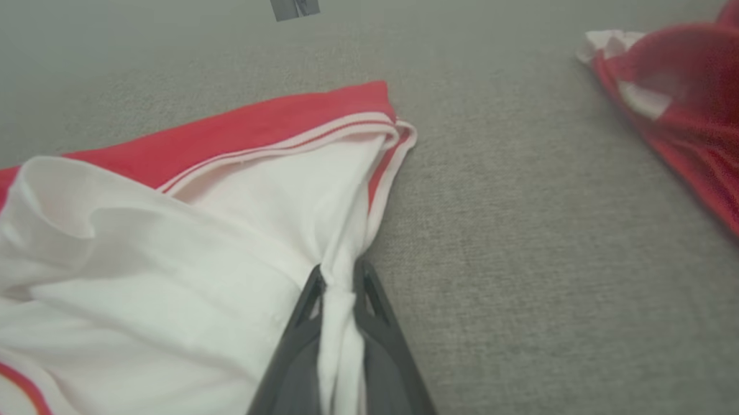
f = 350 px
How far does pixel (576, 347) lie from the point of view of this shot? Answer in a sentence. In camera coordinates, pixel (576, 347) has a depth of 9.4 centimetres.
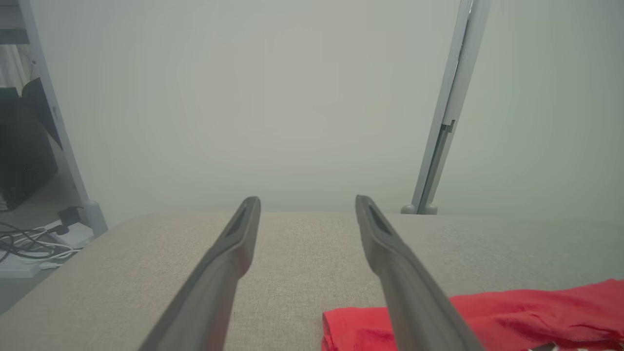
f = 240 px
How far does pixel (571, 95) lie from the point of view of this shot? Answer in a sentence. In camera coordinates, pixel (571, 95) has a depth of 63.0 centimetres.
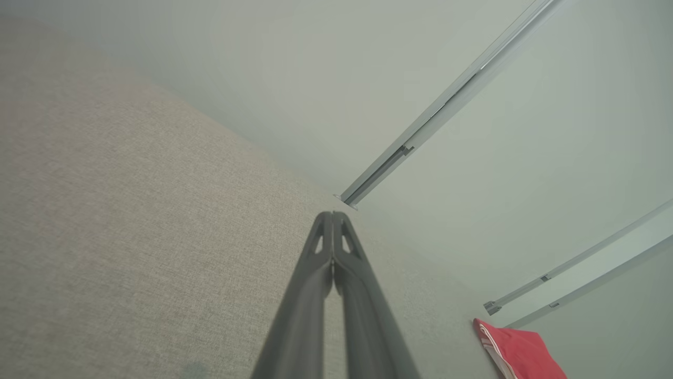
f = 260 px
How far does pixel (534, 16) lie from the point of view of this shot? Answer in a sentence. In camera coordinates, pixel (534, 16) has a depth of 59.0 centimetres.
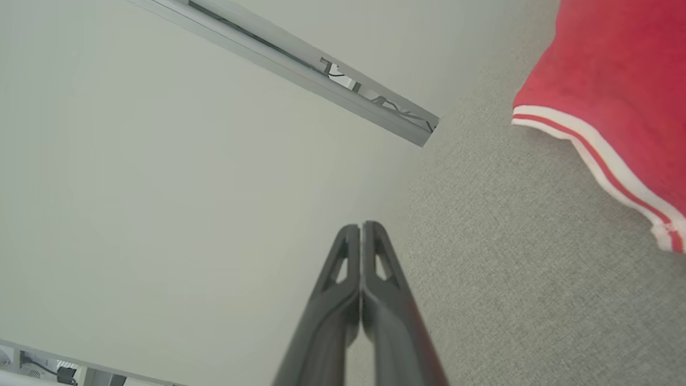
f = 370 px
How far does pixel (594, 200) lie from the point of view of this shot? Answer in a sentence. In camera coordinates, pixel (594, 200) has a depth of 19.1 centimetres.
